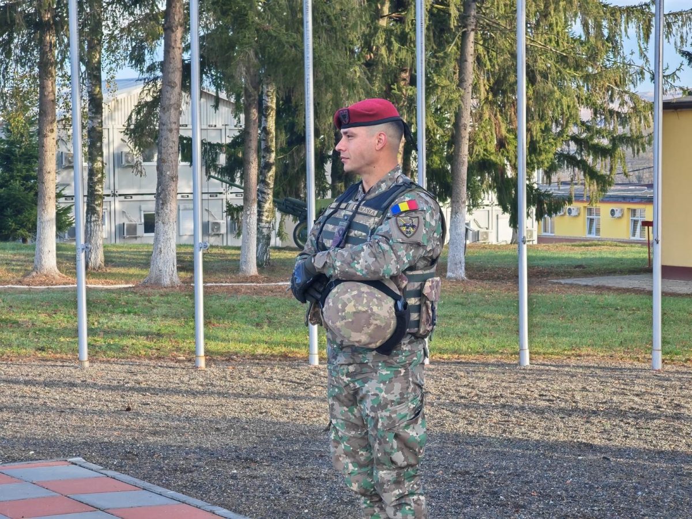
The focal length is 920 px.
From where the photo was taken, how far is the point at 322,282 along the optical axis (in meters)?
3.63

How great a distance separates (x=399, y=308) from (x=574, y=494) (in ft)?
6.32

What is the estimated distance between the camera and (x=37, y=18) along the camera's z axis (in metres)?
18.3

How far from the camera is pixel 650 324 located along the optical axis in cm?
1323

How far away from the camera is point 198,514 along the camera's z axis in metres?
4.30

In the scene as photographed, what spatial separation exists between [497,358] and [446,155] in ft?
39.8

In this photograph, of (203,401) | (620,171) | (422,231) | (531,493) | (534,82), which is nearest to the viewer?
(422,231)

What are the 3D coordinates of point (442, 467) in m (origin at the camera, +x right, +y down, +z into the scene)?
(0.56, 1.21, 5.36)

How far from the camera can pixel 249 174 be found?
21.3m

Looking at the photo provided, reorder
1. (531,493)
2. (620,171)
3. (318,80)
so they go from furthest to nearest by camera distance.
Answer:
(620,171)
(318,80)
(531,493)

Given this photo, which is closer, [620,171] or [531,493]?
[531,493]

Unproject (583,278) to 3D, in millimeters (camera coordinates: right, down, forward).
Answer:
(5452, 444, 21125)

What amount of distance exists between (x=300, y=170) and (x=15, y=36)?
8046mm

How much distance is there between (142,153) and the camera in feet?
73.7

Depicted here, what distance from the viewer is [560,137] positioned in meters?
22.4

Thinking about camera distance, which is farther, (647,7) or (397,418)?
(647,7)

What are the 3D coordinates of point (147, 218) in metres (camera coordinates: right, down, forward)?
(-8.92, -1.83, 41.28)

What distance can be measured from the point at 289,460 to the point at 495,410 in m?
2.13

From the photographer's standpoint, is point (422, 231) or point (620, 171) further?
point (620, 171)

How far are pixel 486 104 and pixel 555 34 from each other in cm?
231

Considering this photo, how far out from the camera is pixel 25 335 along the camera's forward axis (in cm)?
1141

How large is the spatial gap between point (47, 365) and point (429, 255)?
22.4 feet

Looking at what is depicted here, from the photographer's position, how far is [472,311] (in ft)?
48.3
